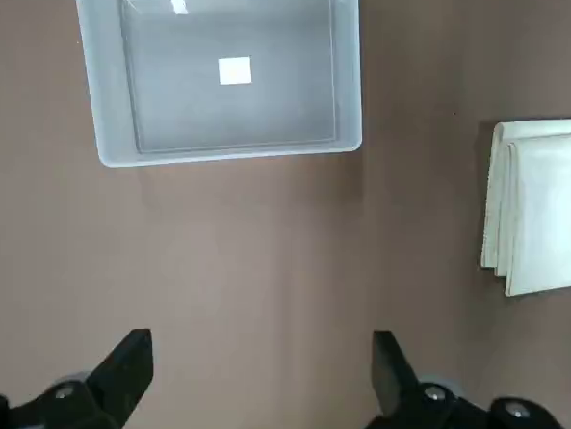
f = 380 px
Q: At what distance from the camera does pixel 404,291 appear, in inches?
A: 23.6
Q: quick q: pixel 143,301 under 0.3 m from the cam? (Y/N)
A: N
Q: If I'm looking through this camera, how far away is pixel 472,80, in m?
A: 0.547
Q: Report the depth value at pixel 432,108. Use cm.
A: 55.2
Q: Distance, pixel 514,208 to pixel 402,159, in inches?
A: 7.3
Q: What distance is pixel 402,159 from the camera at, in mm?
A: 564
